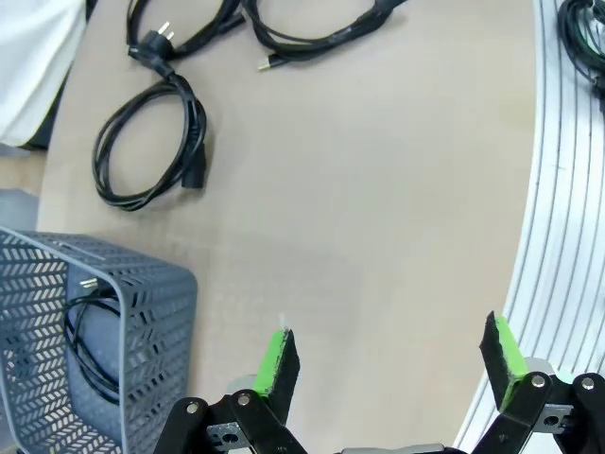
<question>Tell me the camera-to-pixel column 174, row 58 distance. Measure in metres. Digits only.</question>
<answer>0.338</answer>
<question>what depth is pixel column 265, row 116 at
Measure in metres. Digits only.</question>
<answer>0.324</answer>
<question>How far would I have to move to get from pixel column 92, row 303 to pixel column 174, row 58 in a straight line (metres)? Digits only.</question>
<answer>0.301</answer>
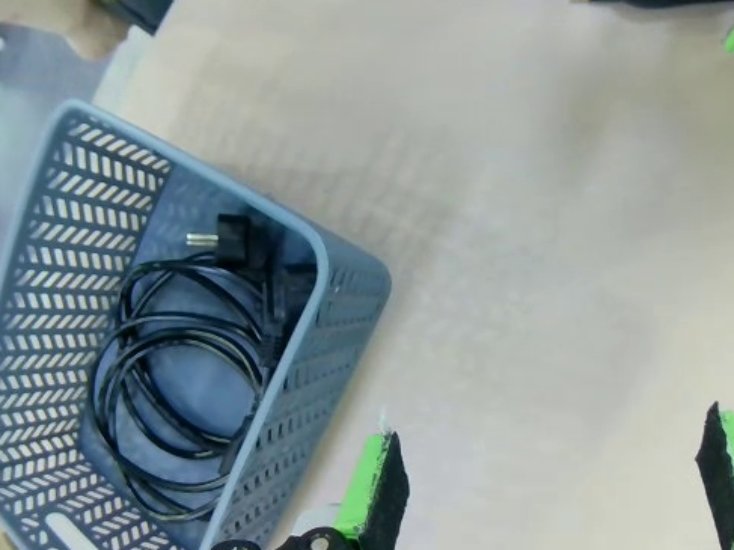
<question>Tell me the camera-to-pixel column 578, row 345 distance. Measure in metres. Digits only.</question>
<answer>0.312</answer>
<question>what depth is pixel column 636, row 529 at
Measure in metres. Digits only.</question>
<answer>0.293</answer>
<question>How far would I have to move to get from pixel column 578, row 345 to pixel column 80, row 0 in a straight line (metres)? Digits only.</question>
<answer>0.555</answer>
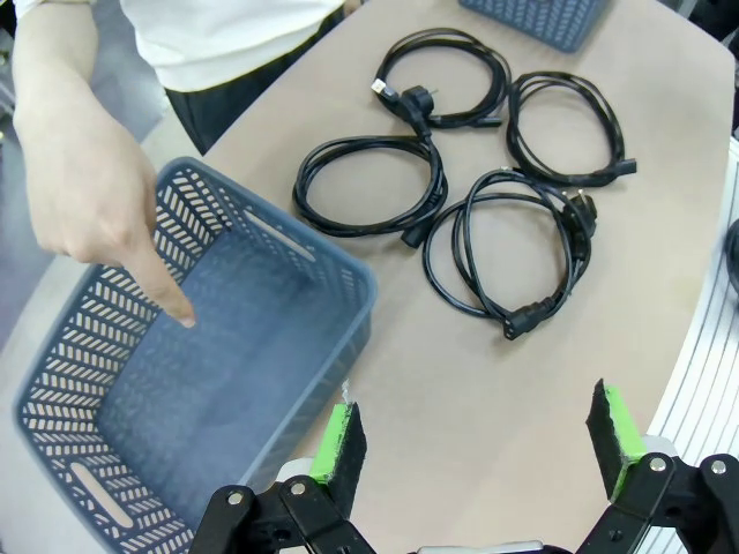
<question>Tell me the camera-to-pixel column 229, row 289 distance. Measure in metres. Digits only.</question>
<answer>0.422</answer>
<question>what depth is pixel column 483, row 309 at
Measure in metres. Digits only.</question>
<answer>0.400</answer>
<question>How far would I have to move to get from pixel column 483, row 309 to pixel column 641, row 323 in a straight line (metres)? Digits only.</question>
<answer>0.183</answer>
